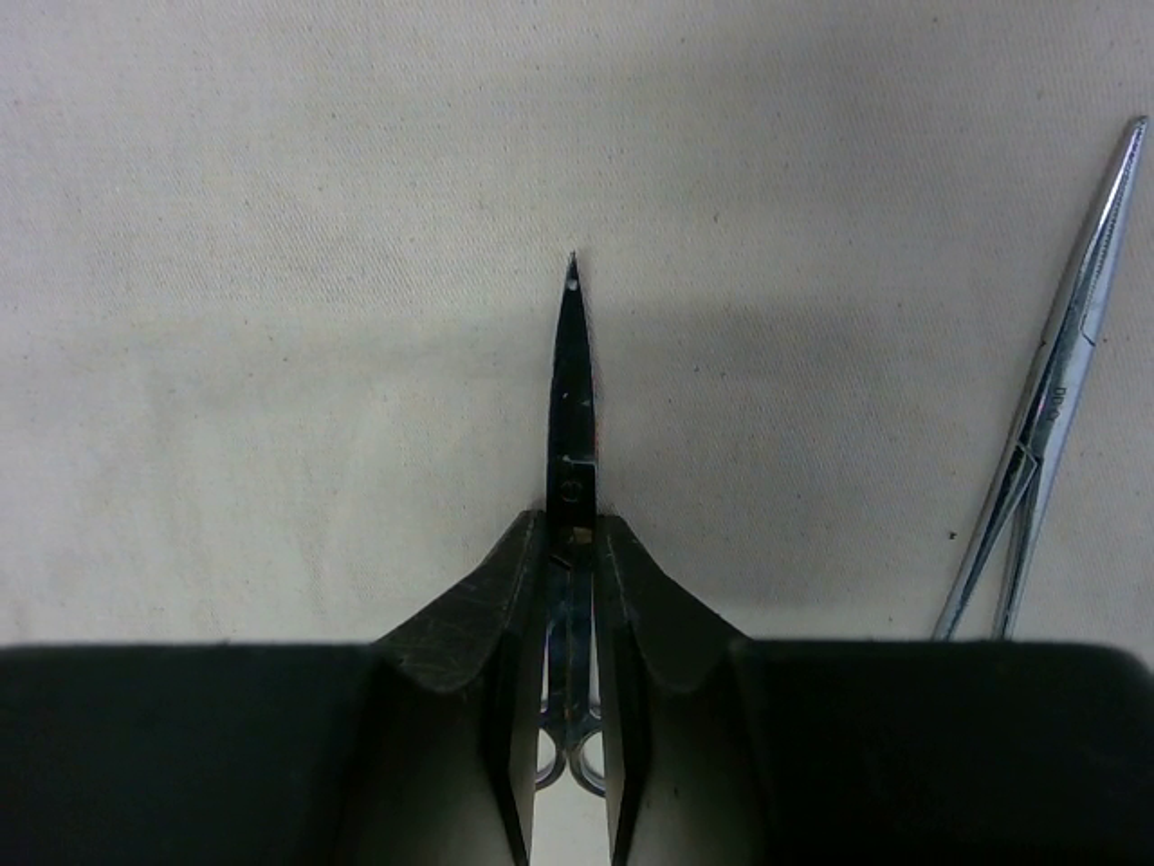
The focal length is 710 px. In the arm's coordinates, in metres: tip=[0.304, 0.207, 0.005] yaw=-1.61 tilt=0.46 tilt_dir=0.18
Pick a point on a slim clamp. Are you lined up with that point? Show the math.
Slim clamp: pixel (572, 396)
Spot straight below the gripper: (559, 519)
Error right in the image ≈ 0.003 m
Error up in the image ≈ 0.029 m
Image right, in the arm's axes = (cos(yaw), sin(yaw)) = (cos(-1.61), sin(-1.61)) = (-0.039, -0.999)
Image up, in the arm's axes = (-sin(yaw), cos(yaw)) = (0.999, -0.039)
Move = error right × image right + error up × image up = 0.003 × (-0.039, -0.999) + 0.029 × (0.999, -0.039) = (0.029, -0.004) m
New position = tip + move = (0.304, 0.207) + (0.029, -0.004) = (0.333, 0.203) m
Distance to move = √(0.029² + (-0.004)²) = 0.029 m
Lined up (within 0.02 m)? 0.029 ≥ 0.02, so no
